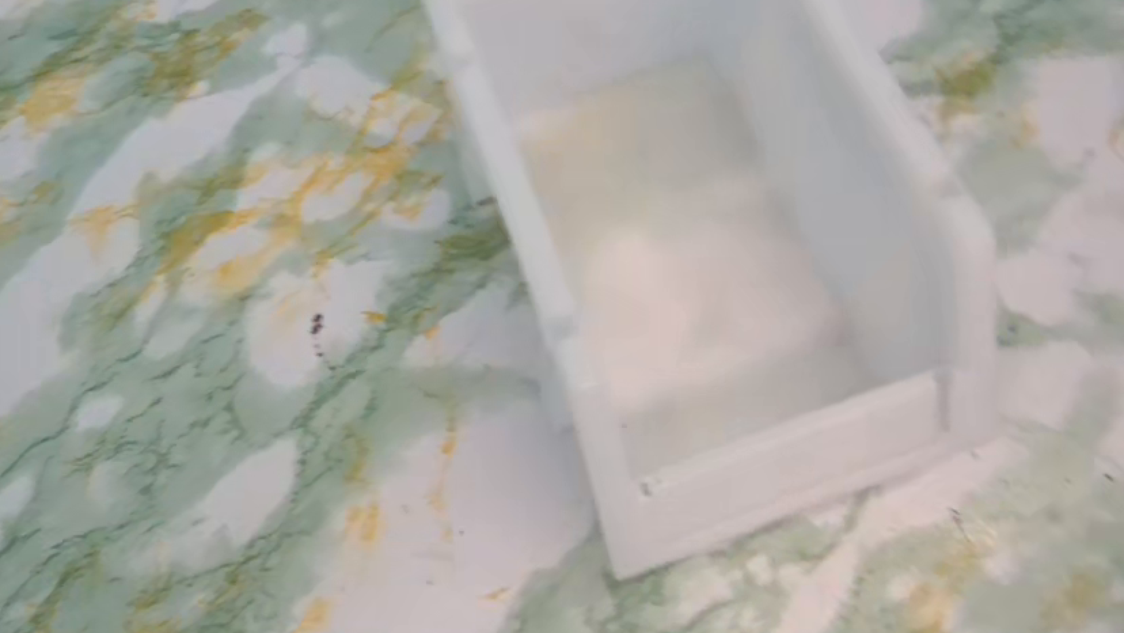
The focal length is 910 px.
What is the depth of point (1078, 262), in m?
0.322
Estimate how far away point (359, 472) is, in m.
0.321
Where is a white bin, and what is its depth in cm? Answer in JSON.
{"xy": [755, 241], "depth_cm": 33.7}
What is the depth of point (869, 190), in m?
0.281
